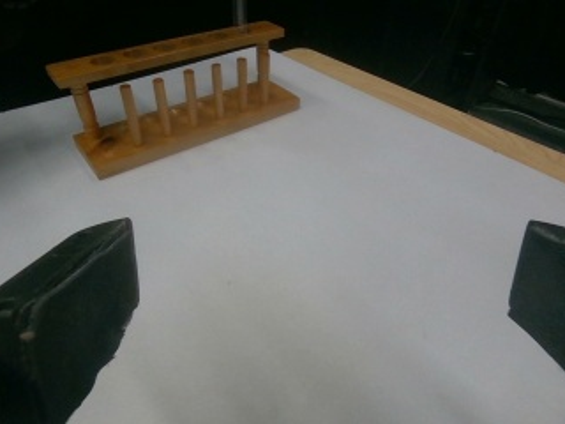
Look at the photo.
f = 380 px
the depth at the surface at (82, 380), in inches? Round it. 3 inches
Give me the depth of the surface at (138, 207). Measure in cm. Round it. 32 centimetres
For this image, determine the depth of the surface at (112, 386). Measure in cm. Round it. 21 centimetres
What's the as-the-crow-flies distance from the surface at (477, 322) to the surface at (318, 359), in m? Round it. 0.11 metres
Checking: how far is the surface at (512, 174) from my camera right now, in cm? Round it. 37 centimetres
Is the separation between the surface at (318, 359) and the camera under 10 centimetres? No
